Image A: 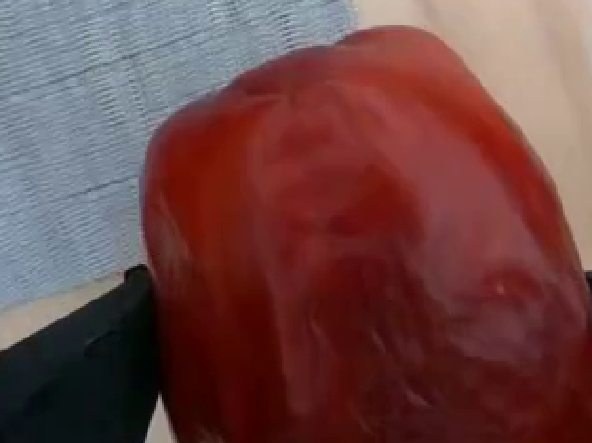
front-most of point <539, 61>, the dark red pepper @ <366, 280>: the dark red pepper @ <366, 280>
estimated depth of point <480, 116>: 0.088 m
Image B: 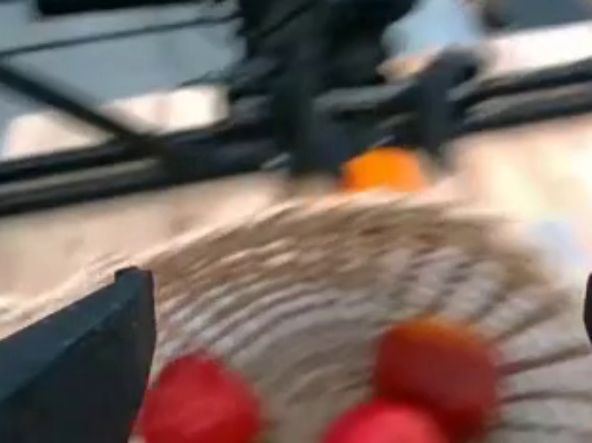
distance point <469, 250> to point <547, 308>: 0.058 m
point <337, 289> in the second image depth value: 0.403 m
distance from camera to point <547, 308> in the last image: 0.345 m
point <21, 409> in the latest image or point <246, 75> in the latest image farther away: point <246, 75> in the latest image
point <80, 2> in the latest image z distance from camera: 0.874 m
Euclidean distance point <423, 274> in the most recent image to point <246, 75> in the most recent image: 0.168 m
